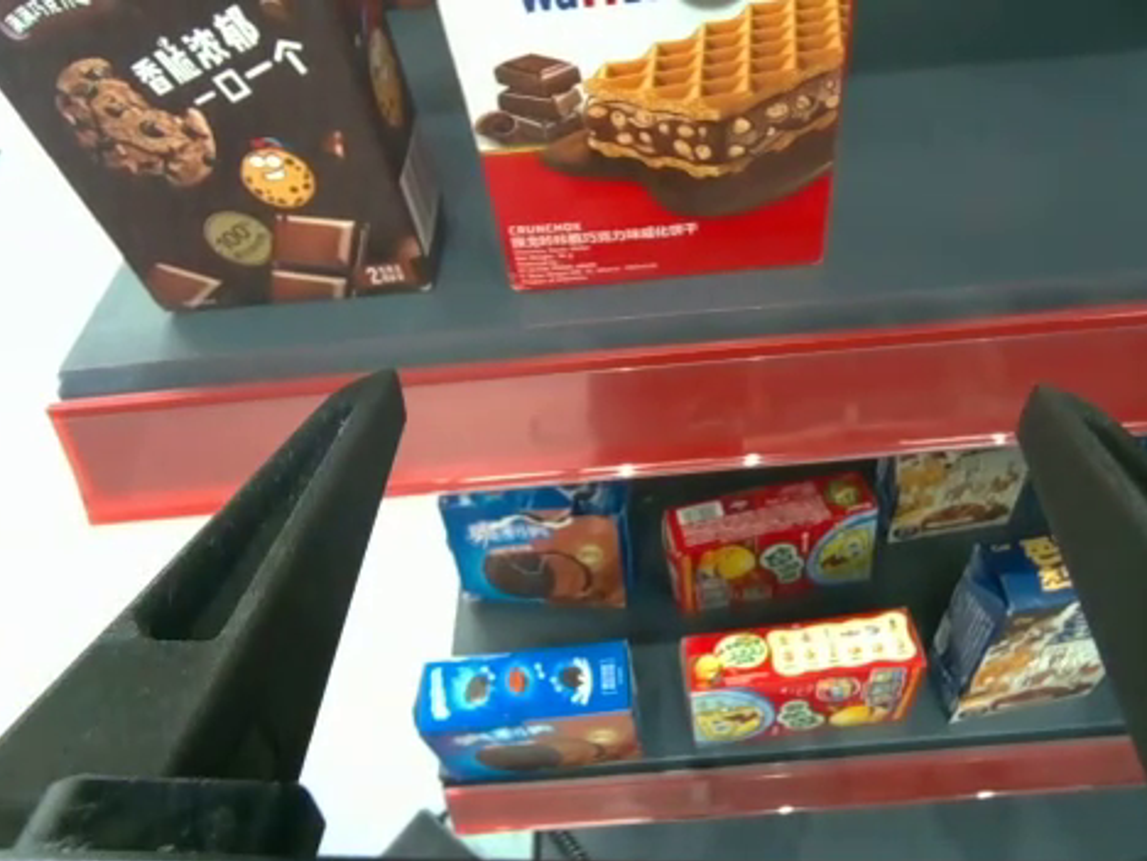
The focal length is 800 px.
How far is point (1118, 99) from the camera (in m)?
0.239
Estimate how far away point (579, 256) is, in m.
0.210
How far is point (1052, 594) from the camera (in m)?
0.404
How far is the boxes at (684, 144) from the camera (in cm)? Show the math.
Physical size ~ 8.5 cm
Edge pixels: (476, 144), (836, 144)
Apparent size = 836 - 476 = 360 px
Distance from the camera = focal length * physical size / apparent size = 800 * 8.5 / 360 = 18.9 cm
